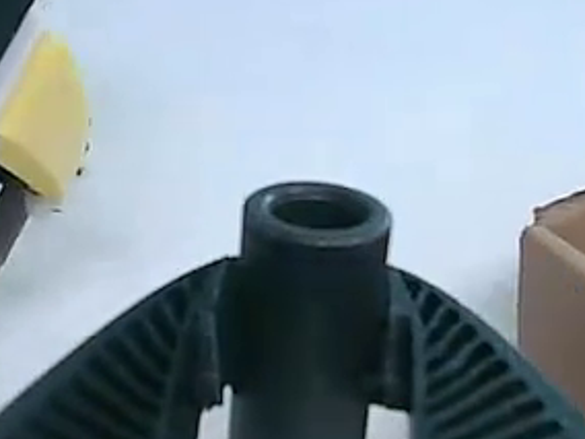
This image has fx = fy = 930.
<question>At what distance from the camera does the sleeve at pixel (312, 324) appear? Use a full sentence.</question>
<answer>The z-distance from the camera to the sleeve at pixel (312, 324) is 11.7 cm.</answer>
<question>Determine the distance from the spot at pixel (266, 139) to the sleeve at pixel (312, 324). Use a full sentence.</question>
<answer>As the crow flies, the spot at pixel (266, 139) to the sleeve at pixel (312, 324) is 21.4 cm.</answer>
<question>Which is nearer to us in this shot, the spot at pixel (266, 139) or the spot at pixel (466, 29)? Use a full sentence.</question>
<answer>Checking the spot at pixel (266, 139) against the spot at pixel (466, 29), the one with less depth is the spot at pixel (266, 139).</answer>
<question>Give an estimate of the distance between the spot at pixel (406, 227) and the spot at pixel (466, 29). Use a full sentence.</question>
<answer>Taking depth into account, the spot at pixel (406, 227) and the spot at pixel (466, 29) are 15.9 cm apart.</answer>
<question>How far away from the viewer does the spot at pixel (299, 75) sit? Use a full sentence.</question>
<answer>The z-distance from the camera to the spot at pixel (299, 75) is 37.2 cm.</answer>
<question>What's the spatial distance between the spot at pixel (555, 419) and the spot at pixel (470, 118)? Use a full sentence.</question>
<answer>The distance from the spot at pixel (555, 419) to the spot at pixel (470, 118) is 25.0 cm.</answer>
